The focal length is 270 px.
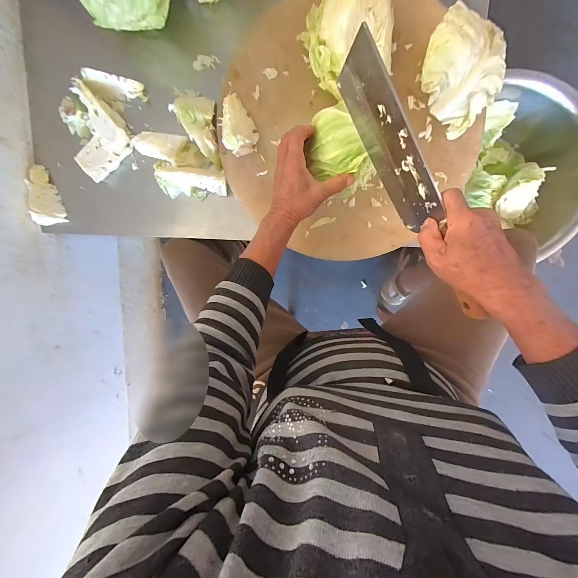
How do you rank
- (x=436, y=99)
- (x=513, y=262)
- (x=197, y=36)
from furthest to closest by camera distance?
1. (x=197, y=36)
2. (x=436, y=99)
3. (x=513, y=262)

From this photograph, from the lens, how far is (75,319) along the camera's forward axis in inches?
24.18

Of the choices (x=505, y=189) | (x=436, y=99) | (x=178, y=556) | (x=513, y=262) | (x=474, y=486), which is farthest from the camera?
(x=505, y=189)

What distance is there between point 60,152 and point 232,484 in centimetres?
66.8

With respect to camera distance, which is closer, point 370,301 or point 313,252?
point 313,252

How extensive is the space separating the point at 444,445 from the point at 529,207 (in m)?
0.930

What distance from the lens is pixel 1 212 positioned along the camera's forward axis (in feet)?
1.533

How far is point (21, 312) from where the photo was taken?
498 millimetres

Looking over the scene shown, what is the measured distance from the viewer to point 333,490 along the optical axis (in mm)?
157

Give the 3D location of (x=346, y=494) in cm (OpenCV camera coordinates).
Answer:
(3.3, 12.0, 15.6)

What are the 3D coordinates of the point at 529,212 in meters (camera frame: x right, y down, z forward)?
(0.736, -0.235, 0.815)

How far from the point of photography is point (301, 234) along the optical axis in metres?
0.463

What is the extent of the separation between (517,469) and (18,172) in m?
0.808

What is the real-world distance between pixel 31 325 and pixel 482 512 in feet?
2.336

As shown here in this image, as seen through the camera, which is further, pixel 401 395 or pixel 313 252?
pixel 313 252

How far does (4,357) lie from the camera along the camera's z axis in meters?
0.455

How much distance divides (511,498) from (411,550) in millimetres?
102

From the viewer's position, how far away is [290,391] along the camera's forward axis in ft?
0.841

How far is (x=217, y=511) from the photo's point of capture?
15.2cm

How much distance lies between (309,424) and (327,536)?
76mm

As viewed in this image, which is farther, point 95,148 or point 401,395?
point 95,148

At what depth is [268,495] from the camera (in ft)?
0.528

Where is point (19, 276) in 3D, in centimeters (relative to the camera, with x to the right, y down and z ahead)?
(-50.2, -2.3, 49.6)
